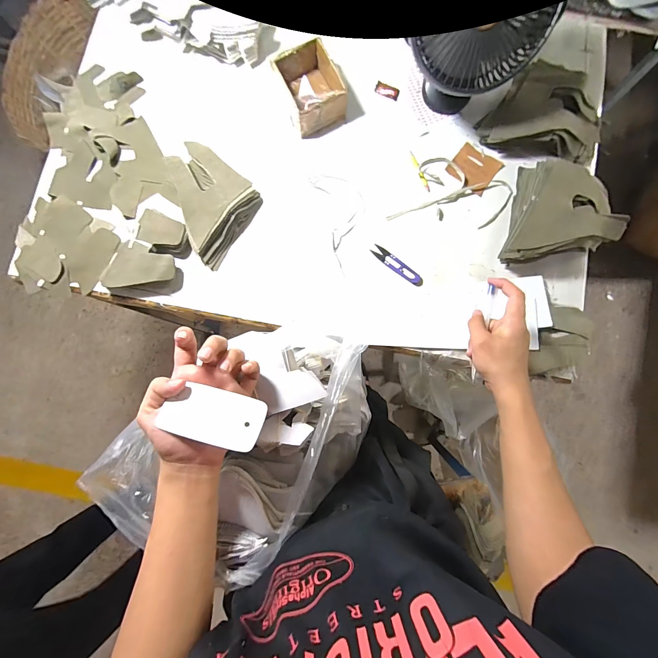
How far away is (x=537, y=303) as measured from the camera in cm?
53.1

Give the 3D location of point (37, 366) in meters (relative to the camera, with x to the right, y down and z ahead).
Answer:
(-1.318, 0.169, 1.413)

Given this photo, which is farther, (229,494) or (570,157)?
(570,157)

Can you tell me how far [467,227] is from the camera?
573 millimetres

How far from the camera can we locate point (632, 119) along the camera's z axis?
1.47m

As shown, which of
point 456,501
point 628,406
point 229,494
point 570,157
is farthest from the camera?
point 628,406

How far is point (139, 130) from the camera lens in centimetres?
60.0

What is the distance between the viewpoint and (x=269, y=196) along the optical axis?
0.59 metres

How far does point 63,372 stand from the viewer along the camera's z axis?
144.6 centimetres

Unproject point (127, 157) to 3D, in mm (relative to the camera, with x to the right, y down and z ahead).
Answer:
(-387, -329, 600)

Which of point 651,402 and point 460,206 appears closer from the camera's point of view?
point 460,206

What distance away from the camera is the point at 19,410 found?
1402mm

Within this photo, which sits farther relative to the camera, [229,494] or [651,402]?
[651,402]

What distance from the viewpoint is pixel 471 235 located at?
572 millimetres

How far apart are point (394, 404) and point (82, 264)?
1154mm

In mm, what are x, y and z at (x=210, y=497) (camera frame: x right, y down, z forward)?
(-126, 179, 332)

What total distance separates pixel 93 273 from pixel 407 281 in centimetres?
56.9

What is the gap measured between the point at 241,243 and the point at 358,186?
0.25 m

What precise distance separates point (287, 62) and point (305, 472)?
698 millimetres

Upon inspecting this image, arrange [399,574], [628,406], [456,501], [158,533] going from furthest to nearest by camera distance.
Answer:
[628,406] → [456,501] → [158,533] → [399,574]

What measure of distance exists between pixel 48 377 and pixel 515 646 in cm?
186.3

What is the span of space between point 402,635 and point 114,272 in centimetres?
61.0

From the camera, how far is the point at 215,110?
62.2 cm
